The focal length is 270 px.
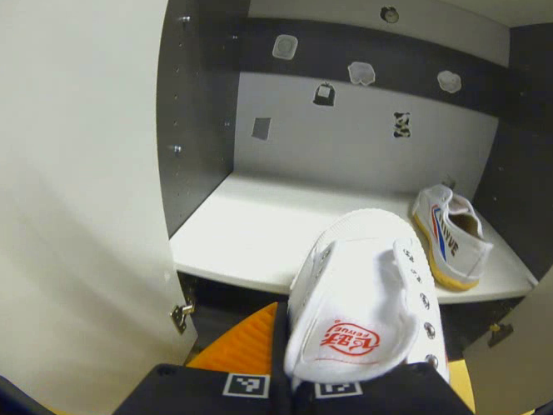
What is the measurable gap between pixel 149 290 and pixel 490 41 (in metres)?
0.67

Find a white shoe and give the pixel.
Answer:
(363, 294)

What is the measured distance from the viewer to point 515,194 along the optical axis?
304 millimetres

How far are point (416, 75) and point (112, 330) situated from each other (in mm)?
550

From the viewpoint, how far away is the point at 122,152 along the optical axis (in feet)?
0.54

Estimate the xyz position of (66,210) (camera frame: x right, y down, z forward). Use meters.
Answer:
(-0.126, 0.006, 0.123)

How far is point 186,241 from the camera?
11.85 inches

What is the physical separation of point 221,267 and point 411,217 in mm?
299

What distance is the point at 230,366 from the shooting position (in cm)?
8.3

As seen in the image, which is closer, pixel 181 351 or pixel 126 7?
pixel 126 7

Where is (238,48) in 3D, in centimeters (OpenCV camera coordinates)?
(-6.6, -28.7, 35.5)

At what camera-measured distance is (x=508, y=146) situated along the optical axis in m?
0.32

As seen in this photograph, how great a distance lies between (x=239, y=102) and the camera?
427 millimetres

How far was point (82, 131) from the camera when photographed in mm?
122

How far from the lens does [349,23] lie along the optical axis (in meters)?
0.32

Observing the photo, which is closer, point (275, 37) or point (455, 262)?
point (455, 262)

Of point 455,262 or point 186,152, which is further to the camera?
point 186,152

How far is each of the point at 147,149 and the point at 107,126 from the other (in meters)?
0.06
